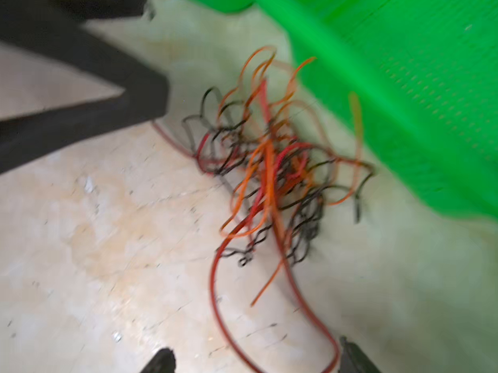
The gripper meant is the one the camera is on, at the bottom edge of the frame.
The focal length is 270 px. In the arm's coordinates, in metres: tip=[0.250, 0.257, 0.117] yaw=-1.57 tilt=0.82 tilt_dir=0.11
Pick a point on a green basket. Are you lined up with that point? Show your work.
Green basket: at (489, 73)
Spot straight below the gripper: (273, 345)
Gap right in the picture ≈ 0.192 m
Gap up in the picture ≈ 0.206 m
Picture right, in the arm's axes = (cos(yaw), sin(yaw)) = (cos(-1.57), sin(-1.57)) = (0.001, -1.000)
Picture up, in the arm's axes = (-sin(yaw), cos(yaw)) = (1.000, 0.001)
Move = gap right · picture right + gap up · picture up = 0.192 · (0.001, -1.000) + 0.206 · (1.000, 0.001) = (0.206, -0.192) m
Target = tip + move = (0.250, 0.257) + (0.206, -0.192) = (0.456, 0.065) m
Distance to move = √(0.206² + (-0.192)²) = 0.282 m
Lined up (within 0.02 m)? 0.282 ≥ 0.02, so no
